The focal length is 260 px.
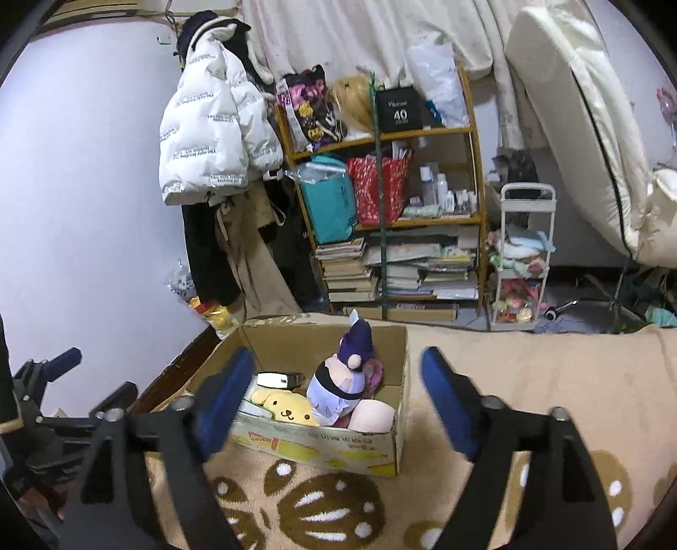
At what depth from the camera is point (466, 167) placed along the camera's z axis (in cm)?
92.6

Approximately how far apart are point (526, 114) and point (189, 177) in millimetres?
1201

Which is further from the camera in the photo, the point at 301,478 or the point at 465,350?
the point at 465,350

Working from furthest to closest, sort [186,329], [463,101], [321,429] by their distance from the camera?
[186,329]
[463,101]
[321,429]

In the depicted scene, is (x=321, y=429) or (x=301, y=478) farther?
(x=301, y=478)

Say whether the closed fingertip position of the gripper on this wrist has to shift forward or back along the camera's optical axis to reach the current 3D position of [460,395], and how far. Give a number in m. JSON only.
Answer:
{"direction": "back", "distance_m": 0.055}

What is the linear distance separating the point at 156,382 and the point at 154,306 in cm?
36.2

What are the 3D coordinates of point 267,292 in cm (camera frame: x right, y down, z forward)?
(-30.8, 5.3, 113.4)

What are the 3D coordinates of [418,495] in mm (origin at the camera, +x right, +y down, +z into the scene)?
(86, 228, 198)

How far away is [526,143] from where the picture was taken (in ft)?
2.363

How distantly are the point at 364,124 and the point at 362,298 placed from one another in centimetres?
70.1

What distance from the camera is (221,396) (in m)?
0.076

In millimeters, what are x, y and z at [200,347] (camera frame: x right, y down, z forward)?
(-706, 346, 1190)

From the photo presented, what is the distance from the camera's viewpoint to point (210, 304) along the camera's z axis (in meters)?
1.049

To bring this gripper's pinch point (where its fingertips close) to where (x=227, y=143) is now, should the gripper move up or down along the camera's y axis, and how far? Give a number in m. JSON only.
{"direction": "up", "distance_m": 0.452}

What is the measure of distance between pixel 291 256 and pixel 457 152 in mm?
873

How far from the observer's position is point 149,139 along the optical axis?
86.5 cm

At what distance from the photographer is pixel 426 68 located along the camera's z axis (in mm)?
625

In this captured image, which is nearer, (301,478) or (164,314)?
(301,478)

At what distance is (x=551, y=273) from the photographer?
1012mm

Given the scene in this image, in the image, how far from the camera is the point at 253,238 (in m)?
1.021

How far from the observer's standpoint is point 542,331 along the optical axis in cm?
78.3

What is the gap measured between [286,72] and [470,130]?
0.815 metres

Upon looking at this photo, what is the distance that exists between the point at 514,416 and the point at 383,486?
24.0 centimetres

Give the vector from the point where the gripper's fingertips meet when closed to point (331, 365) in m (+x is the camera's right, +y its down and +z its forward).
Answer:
(-0.007, 0.046, 0.116)

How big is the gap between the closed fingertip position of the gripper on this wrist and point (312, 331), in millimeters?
208

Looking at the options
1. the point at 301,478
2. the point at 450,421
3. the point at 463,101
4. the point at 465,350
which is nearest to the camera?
the point at 450,421
